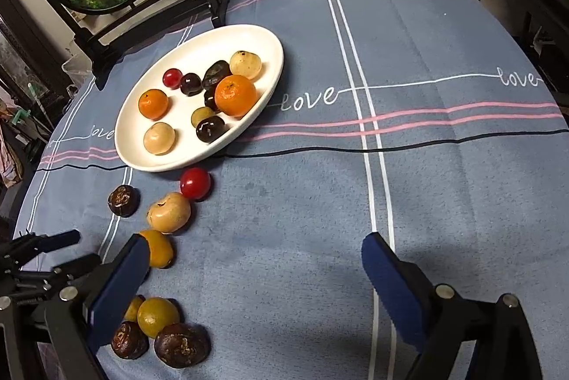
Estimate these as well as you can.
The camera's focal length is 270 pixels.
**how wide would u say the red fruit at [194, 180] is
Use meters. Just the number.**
0.031

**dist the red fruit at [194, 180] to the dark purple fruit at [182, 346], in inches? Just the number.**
6.1

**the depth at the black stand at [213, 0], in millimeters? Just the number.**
458

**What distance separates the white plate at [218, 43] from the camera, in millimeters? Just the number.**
389

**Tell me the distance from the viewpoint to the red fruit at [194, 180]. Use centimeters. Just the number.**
25.7

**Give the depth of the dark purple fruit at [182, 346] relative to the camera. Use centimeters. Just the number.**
16.6

